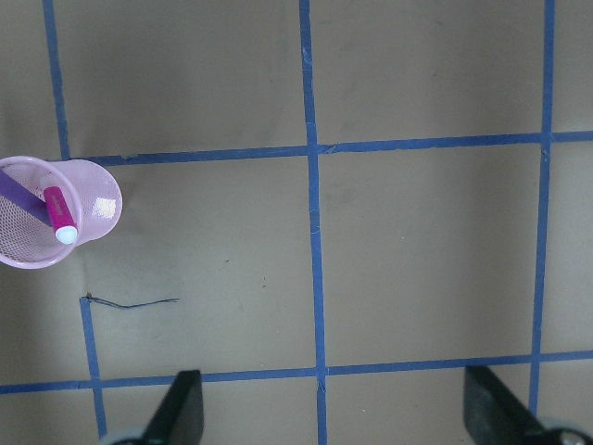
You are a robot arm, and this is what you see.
> The pink pen — how far ahead of the fingertips along the approach axis?
17.1 centimeters.
> Figure out whether the pink pen lies left or right of the hand.
Left.
> In the gripper's frame, where vertically is the pink pen compared with the gripper's line of pointing?
Up 3.5 centimeters.
